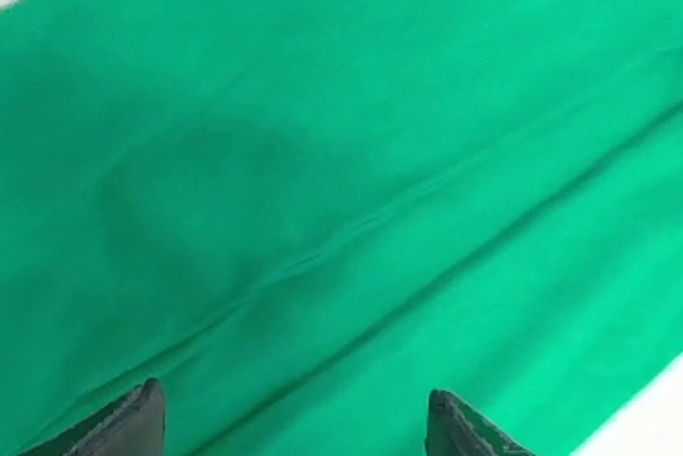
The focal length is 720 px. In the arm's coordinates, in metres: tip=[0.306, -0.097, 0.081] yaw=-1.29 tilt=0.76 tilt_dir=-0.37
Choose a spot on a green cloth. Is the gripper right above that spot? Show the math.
Green cloth: at (390, 138)
Spot straight below the gripper: (184, 315)
Error right in the picture ≈ 0.065 m
Error up in the picture ≈ 0.049 m
Picture right, in the arm's axes = (cos(yaw), sin(yaw)) = (cos(-1.29), sin(-1.29)) = (0.277, -0.961)
Picture up, in the arm's axes = (-sin(yaw), cos(yaw)) = (0.961, 0.277)
Move = error right × picture right + error up × picture up = 0.065 × (0.277, -0.961) + 0.049 × (0.961, 0.277) = (0.065, -0.049) m
Goal = tip + move = (0.306, -0.097) + (0.065, -0.049) = (0.371, -0.146) m
Distance to move = √(0.065² + (-0.049)²) = 0.081 m
Lined up (within 0.02 m)? 0.081 ≥ 0.02, so no
